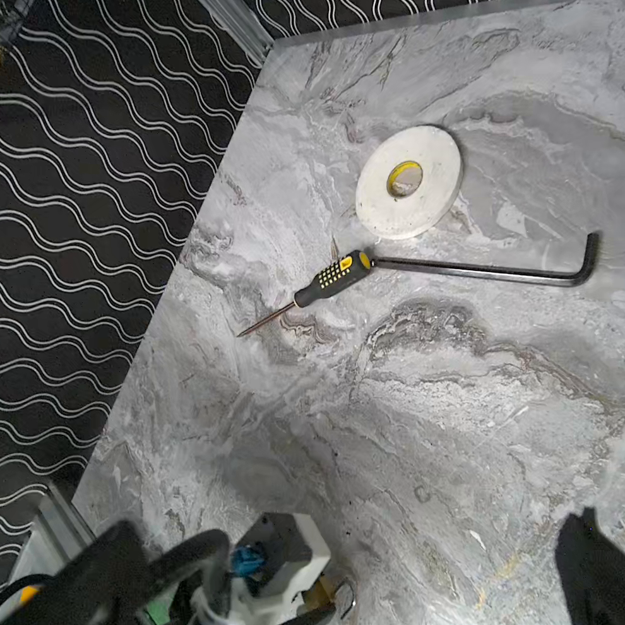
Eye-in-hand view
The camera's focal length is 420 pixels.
Relative to the white tape roll, is a leftward gripper move in the camera view a move away from or toward it? Format: JSON
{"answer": "away from"}

If the gripper moved left, as seen from its wrist camera, would that carry it toward the white tape roll? Format: JSON
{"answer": "no"}

